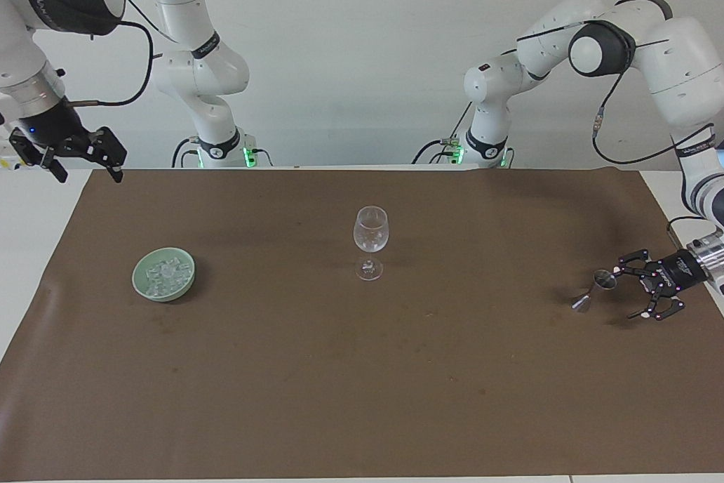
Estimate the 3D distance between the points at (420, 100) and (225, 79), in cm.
94.0
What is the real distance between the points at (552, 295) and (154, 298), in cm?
91.5
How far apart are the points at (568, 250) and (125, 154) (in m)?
1.001
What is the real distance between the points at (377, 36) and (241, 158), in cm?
68.8
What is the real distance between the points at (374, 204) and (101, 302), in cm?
70.6
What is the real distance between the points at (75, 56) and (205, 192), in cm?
90.3
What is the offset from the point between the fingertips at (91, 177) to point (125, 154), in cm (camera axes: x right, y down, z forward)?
8.2, -2.8, -4.7
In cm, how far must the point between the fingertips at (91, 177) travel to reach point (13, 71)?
23.2
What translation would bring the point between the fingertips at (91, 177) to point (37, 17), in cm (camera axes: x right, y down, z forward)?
5.6, -16.1, -19.9
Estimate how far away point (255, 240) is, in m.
1.096
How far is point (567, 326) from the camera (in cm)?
96.7
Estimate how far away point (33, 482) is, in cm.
77.1
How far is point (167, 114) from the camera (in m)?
1.780
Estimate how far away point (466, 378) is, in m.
0.897
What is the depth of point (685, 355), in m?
0.938
